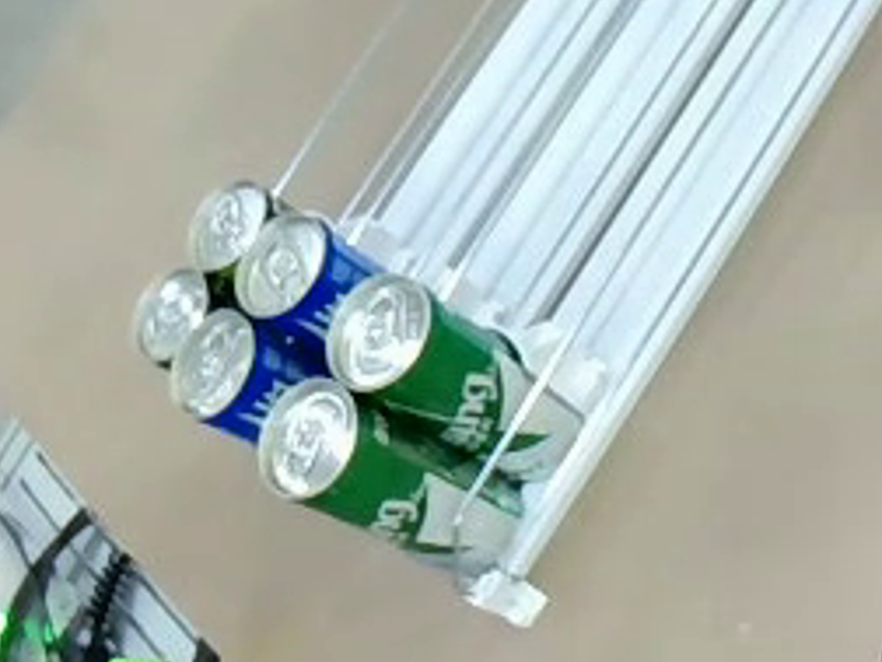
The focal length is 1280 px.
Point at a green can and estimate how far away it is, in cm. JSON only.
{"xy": [428, 366], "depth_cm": 50.6}
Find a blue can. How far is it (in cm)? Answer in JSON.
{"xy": [295, 271], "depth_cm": 55.5}
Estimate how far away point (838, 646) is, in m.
0.51
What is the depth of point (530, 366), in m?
0.63
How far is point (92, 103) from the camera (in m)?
0.97
